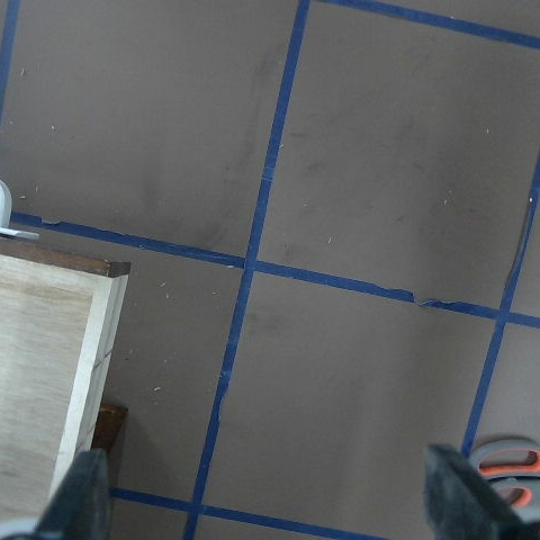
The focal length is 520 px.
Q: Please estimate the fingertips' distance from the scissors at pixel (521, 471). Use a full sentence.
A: The distance from the fingertips to the scissors at pixel (521, 471) is 45.0 centimeters.
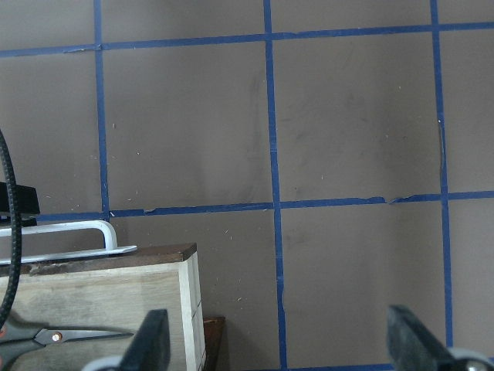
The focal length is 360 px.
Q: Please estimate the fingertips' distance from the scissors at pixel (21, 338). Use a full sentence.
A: The distance from the fingertips to the scissors at pixel (21, 338) is 32.8 centimeters.
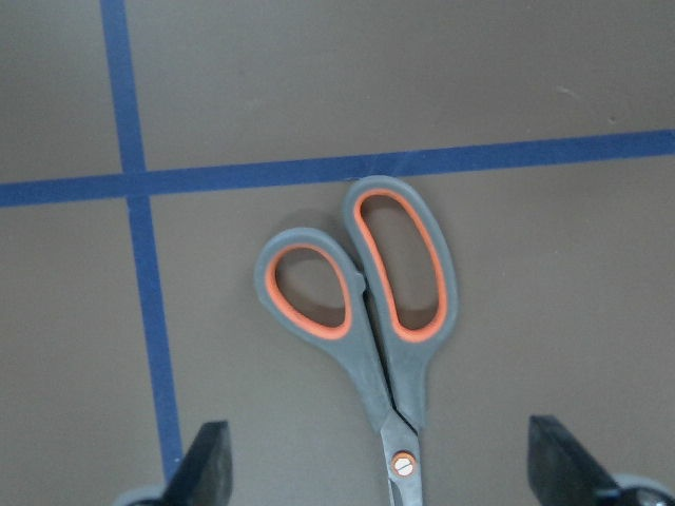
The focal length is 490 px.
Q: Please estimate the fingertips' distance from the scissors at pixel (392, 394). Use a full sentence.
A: The distance from the fingertips to the scissors at pixel (392, 394) is 4.7 centimeters.
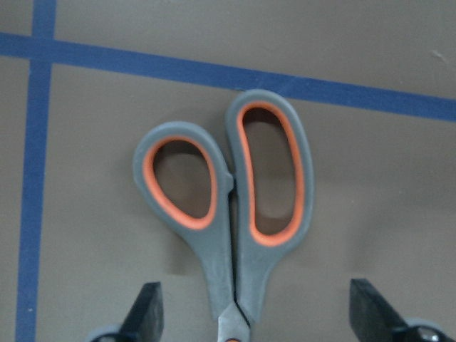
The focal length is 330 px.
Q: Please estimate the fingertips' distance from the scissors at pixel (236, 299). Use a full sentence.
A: The distance from the fingertips to the scissors at pixel (236, 299) is 1.0 centimeters.
